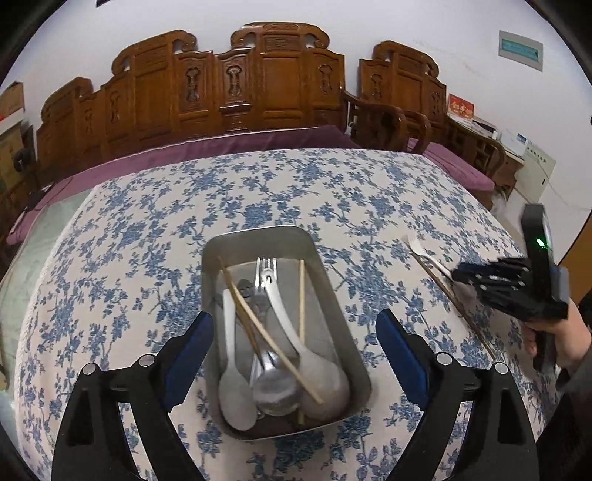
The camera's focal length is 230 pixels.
Prompt: Would you say the metal spoon at pixel <276, 389> or the spot at pixel <151, 380> is farther from the camera?
A: the spot at pixel <151, 380>
B: the metal spoon at pixel <276, 389>
Response: B: the metal spoon at pixel <276, 389>

Prompt: camera to the metal tray at pixel <215, 252> distance pls
A: 25.3 cm
B: 14.8 cm
Response: A: 25.3 cm

Prompt: Is the spot at pixel <389, 140> or the shiny metal fork at pixel <261, 298> the nearer one?
A: the shiny metal fork at pixel <261, 298>
B: the spot at pixel <389, 140>
Response: A: the shiny metal fork at pixel <261, 298>

Prompt: Estimate the real-world distance between the metal tray at pixel <215, 252> and the shiny metal fork at pixel <261, 298>.
A: 7.6 cm
B: 3.8 cm
C: 15.2 cm
Response: A: 7.6 cm

